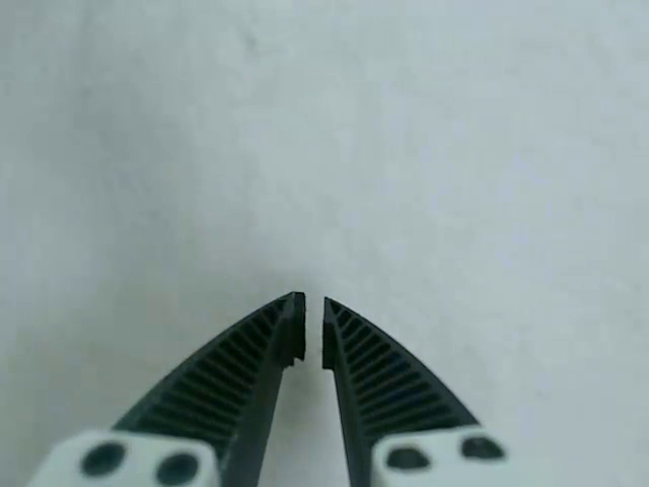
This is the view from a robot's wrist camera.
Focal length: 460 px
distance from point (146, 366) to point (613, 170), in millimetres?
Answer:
154 millimetres.
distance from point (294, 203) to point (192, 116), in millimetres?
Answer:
45 millimetres.
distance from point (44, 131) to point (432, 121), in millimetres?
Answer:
129 millimetres.
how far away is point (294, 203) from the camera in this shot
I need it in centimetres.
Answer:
14.5 centimetres.
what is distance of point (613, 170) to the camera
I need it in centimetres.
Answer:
13.6 centimetres.
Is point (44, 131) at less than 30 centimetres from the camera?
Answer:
Yes.
